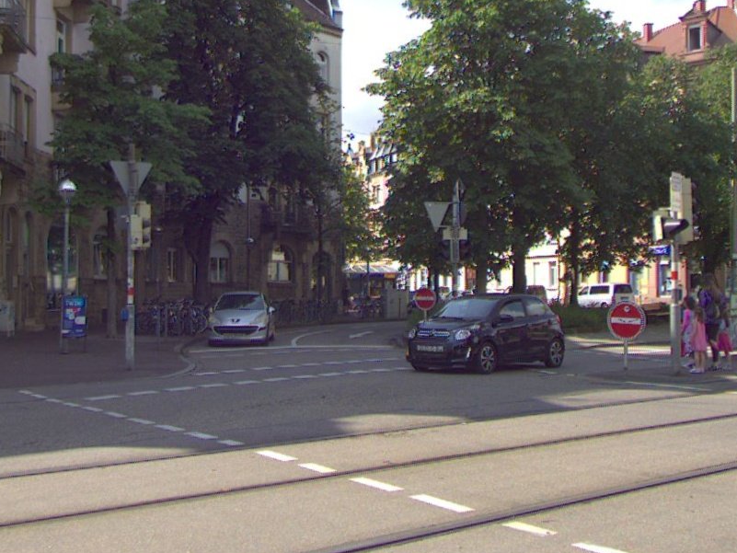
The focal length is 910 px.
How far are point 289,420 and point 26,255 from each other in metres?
21.1

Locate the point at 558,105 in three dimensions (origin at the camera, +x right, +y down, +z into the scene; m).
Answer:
(6.11, -5.44, 31.18)

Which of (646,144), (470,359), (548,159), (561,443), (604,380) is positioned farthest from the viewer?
(646,144)

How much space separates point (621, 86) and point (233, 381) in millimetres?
28819

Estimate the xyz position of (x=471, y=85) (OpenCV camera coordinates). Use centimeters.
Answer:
(312, -577, 2915)

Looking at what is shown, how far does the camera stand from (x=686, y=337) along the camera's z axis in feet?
57.0

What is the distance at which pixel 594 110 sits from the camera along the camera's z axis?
34.4 m

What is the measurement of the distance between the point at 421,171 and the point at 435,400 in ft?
61.4

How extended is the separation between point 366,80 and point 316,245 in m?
17.3

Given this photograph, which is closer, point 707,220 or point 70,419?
point 70,419

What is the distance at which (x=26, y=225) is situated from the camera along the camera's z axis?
1105 inches

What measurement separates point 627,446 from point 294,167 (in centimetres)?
3011

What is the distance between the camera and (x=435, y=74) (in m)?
31.7

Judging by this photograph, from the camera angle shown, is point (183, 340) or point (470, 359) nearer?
point (470, 359)

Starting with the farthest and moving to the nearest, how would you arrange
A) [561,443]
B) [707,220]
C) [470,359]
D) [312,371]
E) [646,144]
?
[707,220] → [646,144] → [470,359] → [312,371] → [561,443]

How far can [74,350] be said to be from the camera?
19.3 metres

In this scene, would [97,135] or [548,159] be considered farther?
[548,159]

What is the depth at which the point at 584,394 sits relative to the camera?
1287 centimetres

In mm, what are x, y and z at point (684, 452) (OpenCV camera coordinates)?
(2695, 1470, 8443)

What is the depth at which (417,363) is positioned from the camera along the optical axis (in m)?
17.7

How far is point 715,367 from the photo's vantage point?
16496 millimetres

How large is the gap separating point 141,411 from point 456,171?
2107cm

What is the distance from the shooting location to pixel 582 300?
116 ft
